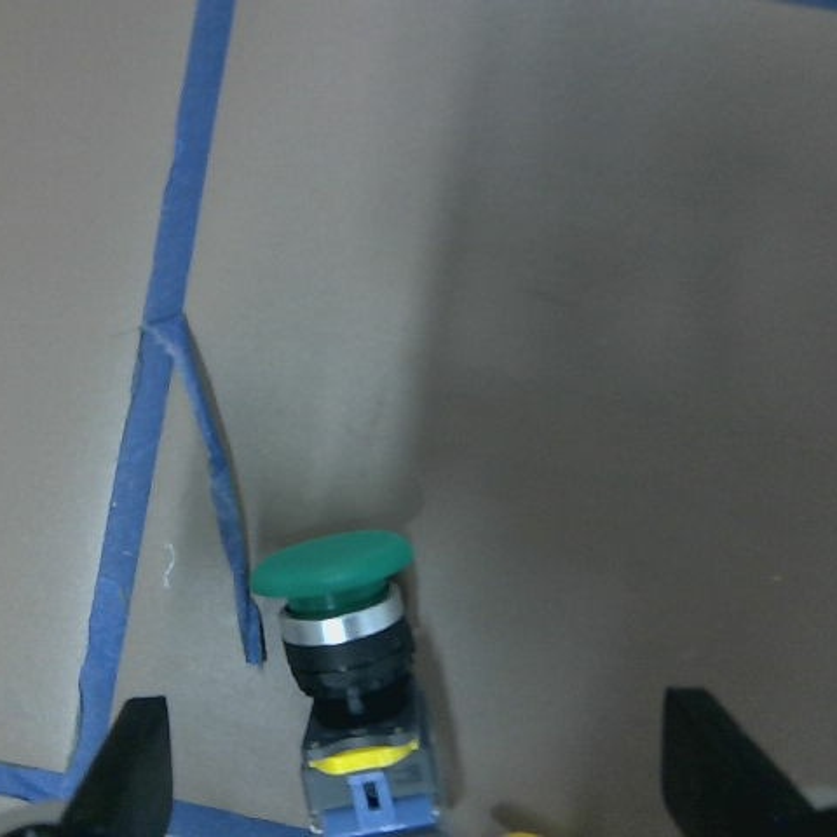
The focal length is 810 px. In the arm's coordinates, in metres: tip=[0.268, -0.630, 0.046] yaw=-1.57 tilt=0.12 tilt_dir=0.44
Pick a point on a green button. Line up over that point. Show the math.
Green button: at (335, 574)
Where the gripper would land: (407, 677)
Gap right in the picture ≈ -0.015 m
Gap up in the picture ≈ 0.024 m
Picture right, in the arm's axes = (cos(yaw), sin(yaw)) = (cos(-1.57), sin(-1.57)) = (0.001, -1.000)
Picture up, in the arm's axes = (-sin(yaw), cos(yaw)) = (1.000, 0.001)
Move = gap right × picture right + gap up × picture up = -0.015 × (0.001, -1.000) + 0.024 × (1.000, 0.001) = (0.024, 0.015) m
New position = tip + move = (0.268, -0.630) + (0.024, 0.015) = (0.292, -0.615) m
Length of the move = √(0.024² + 0.015²) = 0.028 m
Lined up before the move (within 0.02 m)? 0.028 ≥ 0.02, so no
